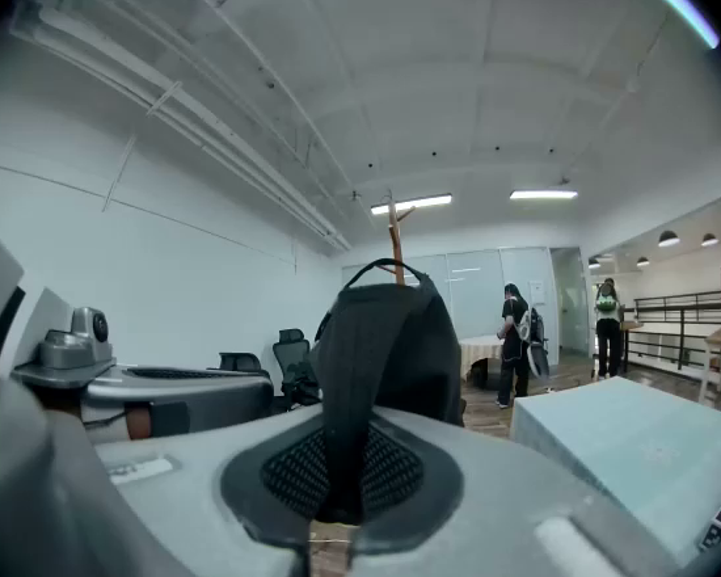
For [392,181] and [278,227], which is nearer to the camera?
[278,227]

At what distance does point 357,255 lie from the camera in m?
4.111

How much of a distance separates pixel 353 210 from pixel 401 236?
1.115m

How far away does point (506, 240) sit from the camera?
3.379 metres

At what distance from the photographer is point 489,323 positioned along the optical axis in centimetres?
328.7

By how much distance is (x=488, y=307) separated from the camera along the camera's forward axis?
3.331 metres

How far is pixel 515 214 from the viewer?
11.048 feet

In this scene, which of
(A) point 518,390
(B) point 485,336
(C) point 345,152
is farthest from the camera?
(B) point 485,336

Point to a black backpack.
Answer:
[379,348]

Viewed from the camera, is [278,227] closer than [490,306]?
Yes

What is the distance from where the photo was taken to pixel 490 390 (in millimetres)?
2505

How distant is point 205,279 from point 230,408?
1.960 m

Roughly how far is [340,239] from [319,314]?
4.517 feet

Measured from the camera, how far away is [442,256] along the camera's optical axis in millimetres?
3663

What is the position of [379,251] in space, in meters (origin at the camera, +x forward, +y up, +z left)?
(3.999, 0.761, -0.388)

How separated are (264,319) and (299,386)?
89.1 centimetres

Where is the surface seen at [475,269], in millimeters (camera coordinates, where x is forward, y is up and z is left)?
(3480, 378, -2163)

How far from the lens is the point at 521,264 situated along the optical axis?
3259mm
